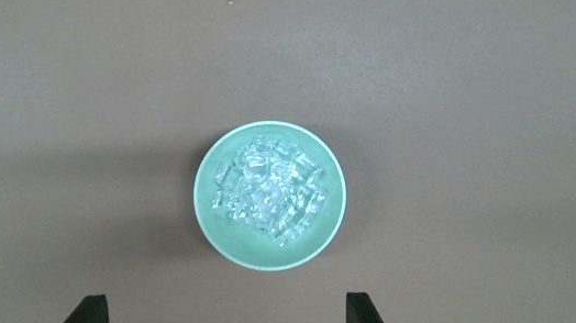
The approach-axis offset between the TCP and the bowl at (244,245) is 9.1 inches.
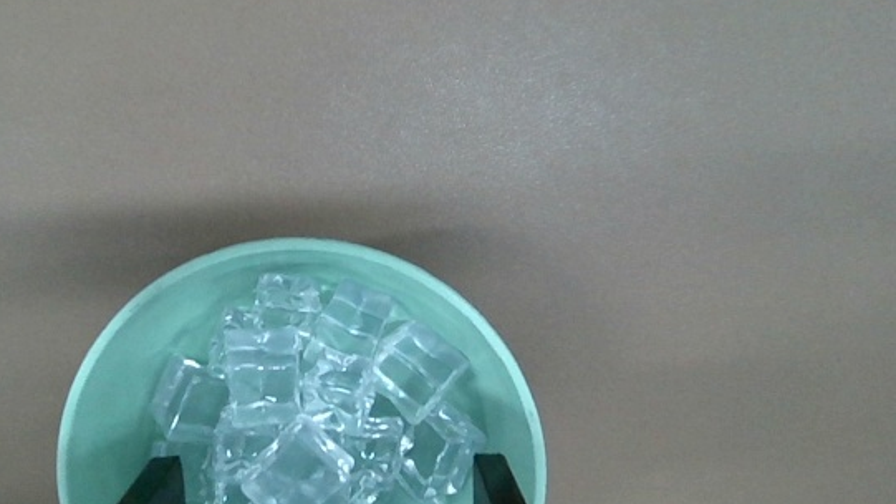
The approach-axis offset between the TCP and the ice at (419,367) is 1.4 inches.
